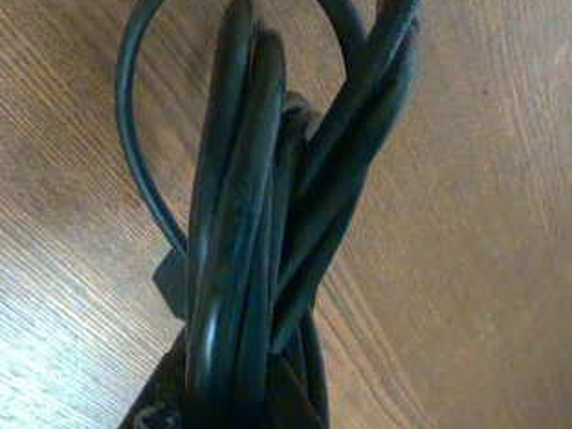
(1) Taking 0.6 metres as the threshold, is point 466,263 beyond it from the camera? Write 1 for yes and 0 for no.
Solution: 0
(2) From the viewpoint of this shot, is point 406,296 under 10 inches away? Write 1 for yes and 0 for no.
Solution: 0
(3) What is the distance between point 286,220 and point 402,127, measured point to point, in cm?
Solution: Approximately 23.6 centimetres.
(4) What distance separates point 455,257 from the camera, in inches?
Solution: Maybe 16.0 inches.
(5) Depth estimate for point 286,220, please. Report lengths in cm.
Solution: About 9.6 centimetres from the camera.
